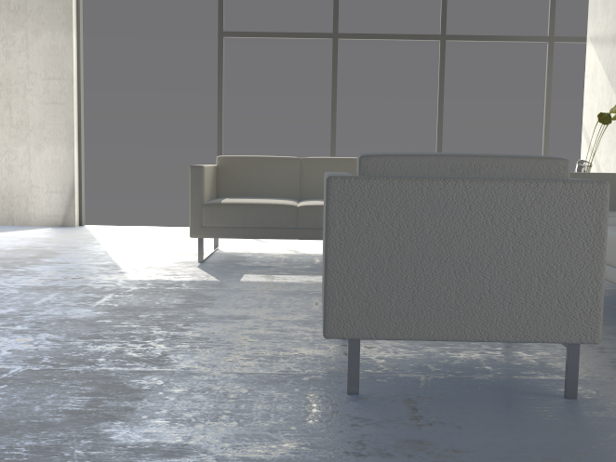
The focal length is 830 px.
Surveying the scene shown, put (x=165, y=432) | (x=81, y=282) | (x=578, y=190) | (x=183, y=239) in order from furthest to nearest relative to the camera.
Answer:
(x=183, y=239)
(x=81, y=282)
(x=578, y=190)
(x=165, y=432)

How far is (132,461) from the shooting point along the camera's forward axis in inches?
67.6

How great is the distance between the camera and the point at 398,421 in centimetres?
201

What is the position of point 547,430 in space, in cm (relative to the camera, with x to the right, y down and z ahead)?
(57, 48, 196)

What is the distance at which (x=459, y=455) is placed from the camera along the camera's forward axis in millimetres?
1789

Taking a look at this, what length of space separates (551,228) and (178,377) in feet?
3.69

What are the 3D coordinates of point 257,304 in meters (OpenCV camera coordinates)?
(-0.22, 0.32, 3.62)

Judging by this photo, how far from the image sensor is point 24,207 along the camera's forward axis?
741 cm

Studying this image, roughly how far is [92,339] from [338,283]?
1086 millimetres

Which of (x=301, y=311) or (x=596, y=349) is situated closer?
(x=596, y=349)

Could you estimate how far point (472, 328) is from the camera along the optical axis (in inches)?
86.8

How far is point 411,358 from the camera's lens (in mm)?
2670

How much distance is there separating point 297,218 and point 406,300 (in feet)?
9.27

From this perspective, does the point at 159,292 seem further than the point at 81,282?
No

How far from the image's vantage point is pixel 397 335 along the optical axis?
2.21 metres

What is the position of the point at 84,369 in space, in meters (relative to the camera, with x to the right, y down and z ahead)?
(-0.67, 0.41, 2.46)

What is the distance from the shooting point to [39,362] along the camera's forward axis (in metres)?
2.53

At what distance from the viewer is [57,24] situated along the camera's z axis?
7.27m

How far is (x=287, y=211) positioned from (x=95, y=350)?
95.0 inches

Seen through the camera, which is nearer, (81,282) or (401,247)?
(401,247)

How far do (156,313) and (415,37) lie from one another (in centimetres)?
480

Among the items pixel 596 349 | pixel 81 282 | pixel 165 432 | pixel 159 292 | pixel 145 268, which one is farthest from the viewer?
pixel 145 268

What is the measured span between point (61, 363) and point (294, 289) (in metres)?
1.68
